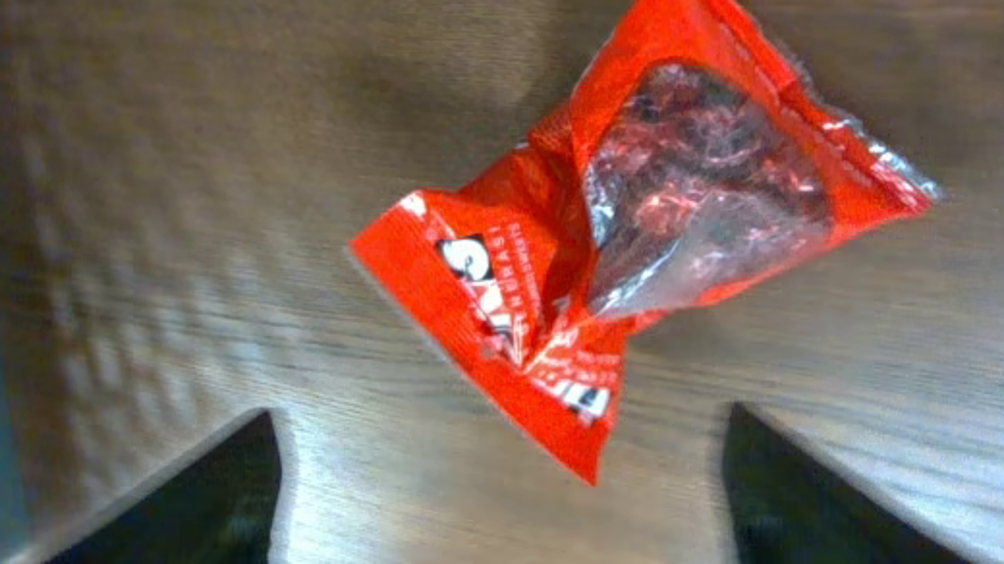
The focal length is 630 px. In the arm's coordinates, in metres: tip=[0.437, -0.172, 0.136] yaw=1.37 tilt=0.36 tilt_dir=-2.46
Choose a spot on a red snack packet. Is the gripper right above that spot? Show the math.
Red snack packet: pixel (479, 248)
Spot straight below the gripper: (590, 268)
Error right in the picture ~ -0.034 m
Error up in the picture ~ 0.001 m
Picture right, in the arm's axes = (cos(yaw), sin(yaw)) = (cos(1.37), sin(1.37)) = (0.199, 0.980)
Picture up, in the arm's axes = (-sin(yaw), cos(yaw)) = (-0.980, 0.199)
Move = error right * picture right + error up * picture up = -0.034 * (0.199, 0.980) + 0.001 * (-0.980, 0.199) = (-0.008, -0.033) m
Goal = tip + move = (0.437, -0.172) + (-0.008, -0.033) = (0.429, -0.205) m
Distance to move = sqrt((-0.008)**2 + (-0.033)**2) = 0.034 m
Lined up (within 0.02 m)? 0.034 >= 0.02, so no
